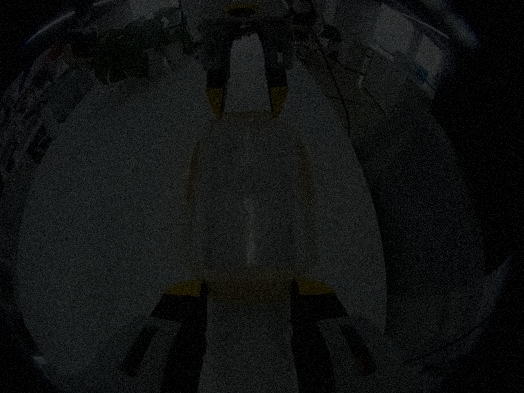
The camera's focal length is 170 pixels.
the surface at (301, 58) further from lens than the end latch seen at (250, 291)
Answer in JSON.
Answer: {"estimate": true}
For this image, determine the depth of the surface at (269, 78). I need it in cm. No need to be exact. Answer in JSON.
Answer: {"estimate_cm": 16}
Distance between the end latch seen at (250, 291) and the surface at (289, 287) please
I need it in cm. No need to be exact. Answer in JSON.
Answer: {"estimate_cm": 3}
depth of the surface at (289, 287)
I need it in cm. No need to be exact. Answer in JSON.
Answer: {"estimate_cm": 11}
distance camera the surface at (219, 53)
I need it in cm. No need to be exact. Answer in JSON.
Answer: {"estimate_cm": 13}
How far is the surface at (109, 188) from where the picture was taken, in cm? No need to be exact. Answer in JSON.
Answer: {"estimate_cm": 24}
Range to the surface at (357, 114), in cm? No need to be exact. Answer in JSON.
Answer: {"estimate_cm": 169}
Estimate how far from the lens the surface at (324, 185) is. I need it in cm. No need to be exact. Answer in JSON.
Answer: {"estimate_cm": 25}
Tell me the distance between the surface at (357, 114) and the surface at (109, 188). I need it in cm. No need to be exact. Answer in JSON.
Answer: {"estimate_cm": 233}
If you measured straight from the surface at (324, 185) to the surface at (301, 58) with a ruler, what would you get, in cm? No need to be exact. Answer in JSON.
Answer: {"estimate_cm": 331}
